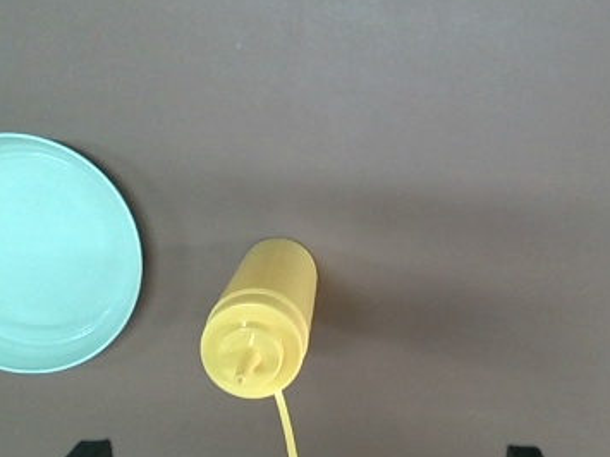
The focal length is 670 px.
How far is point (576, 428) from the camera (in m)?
0.574
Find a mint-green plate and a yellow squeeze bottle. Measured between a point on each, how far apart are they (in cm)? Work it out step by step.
Mint-green plate: pixel (18, 236), depth ~ 54.7 cm
Yellow squeeze bottle: pixel (255, 342), depth ~ 38.8 cm
Offset in the image plane ~ 22.9 cm
Depth offset = 54.7 - 38.8 = 15.9 cm
Total distance = sqrt(offset in the image plane**2 + depth offset**2) = sqrt(22.9**2 + 15.9**2) = 27.9 cm
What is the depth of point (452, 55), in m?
0.516
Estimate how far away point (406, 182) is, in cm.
53.6
